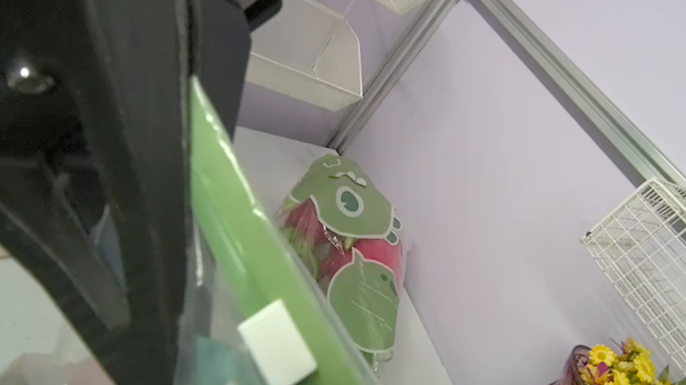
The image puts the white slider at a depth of 3 inches.
